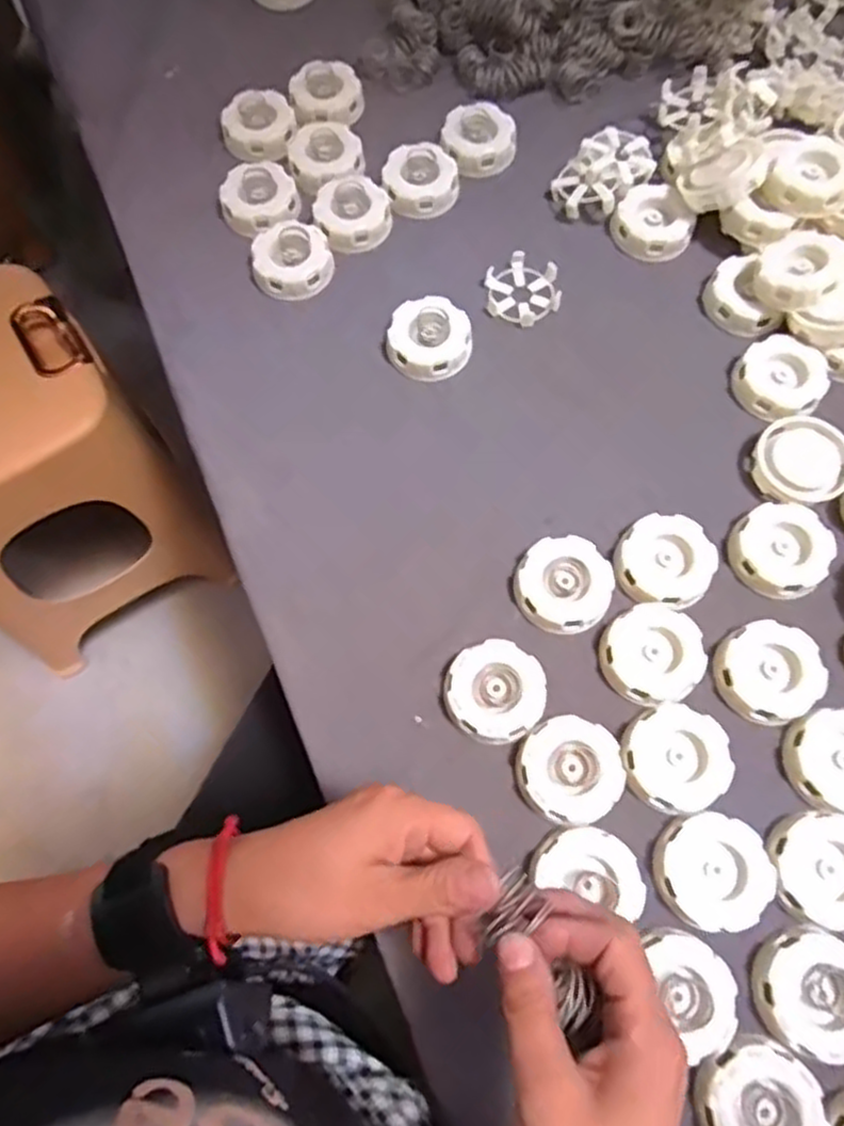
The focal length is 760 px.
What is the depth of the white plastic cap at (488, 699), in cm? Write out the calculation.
Edge pixels: (495, 639), (495, 745)
True span ~ 6.7 cm
Apparent span = 745 - 639 = 106 px
Depth = focal length * true span / apparent span = 760 * 6.7 / 106 = 48.0 cm
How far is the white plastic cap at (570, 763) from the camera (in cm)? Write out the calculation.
Edge pixels: (513, 769), (625, 769)
True span ~ 6.7 cm
Apparent span = 625 - 513 = 112 px
Depth = focal length * true span / apparent span = 760 * 6.7 / 112 = 45.5 cm
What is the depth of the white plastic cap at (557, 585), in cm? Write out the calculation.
Edge pixels: (511, 586), (615, 586)
True span ~ 6.8 cm
Apparent span = 615 - 511 = 104 px
Depth = focal length * true span / apparent span = 760 * 6.8 / 104 = 49.7 cm
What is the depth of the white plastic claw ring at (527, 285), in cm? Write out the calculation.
Edge pixels: (484, 289), (559, 289)
True span ~ 5.8 cm
Apparent span = 559 - 484 = 75 px
Depth = focal length * true span / apparent span = 760 * 5.8 / 75 = 58.8 cm
